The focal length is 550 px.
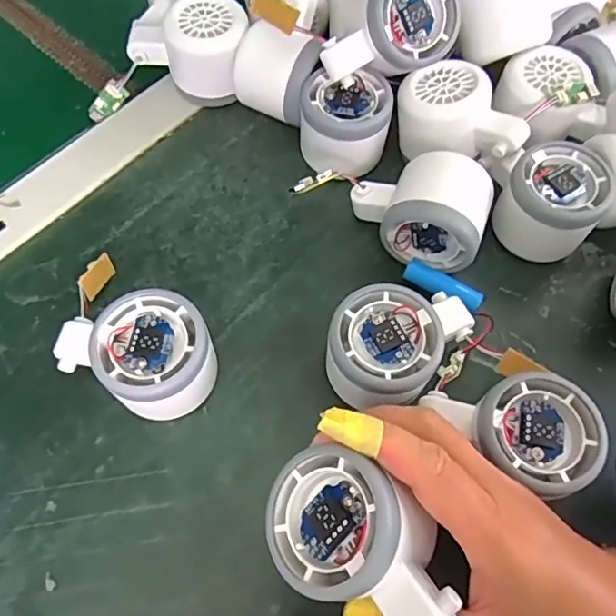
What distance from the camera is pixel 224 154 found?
394 millimetres

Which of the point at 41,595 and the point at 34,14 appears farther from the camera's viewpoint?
the point at 34,14

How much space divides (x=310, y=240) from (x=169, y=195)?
102mm

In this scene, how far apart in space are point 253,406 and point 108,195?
0.178 m

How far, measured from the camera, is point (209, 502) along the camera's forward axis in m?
0.296

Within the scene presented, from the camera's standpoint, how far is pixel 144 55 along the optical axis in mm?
387

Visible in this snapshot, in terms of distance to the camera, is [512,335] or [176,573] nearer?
[176,573]

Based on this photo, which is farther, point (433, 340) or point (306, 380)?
point (306, 380)

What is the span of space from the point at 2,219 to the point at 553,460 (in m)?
0.355

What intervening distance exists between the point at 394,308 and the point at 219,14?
0.782 ft

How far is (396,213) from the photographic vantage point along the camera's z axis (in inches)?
13.09

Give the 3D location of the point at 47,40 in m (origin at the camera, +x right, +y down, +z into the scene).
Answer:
(-0.204, -0.209, 0.432)

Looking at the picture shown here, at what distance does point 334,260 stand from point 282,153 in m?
0.095

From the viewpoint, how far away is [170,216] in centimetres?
37.0

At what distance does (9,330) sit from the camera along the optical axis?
13.10 inches

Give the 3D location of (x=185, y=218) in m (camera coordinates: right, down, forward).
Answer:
(-0.082, -0.060, 0.371)

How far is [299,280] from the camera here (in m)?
0.352

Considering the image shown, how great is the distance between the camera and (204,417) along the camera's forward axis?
0.315 metres

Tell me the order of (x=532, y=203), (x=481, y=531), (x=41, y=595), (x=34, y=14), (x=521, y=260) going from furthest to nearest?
(x=34, y=14) → (x=521, y=260) → (x=532, y=203) → (x=41, y=595) → (x=481, y=531)

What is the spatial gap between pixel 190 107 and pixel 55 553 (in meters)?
0.304

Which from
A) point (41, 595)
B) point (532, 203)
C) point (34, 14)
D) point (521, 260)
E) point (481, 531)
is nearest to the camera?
point (481, 531)

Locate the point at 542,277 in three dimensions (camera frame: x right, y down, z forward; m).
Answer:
(0.152, -0.020, 0.358)

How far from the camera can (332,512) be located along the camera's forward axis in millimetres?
223
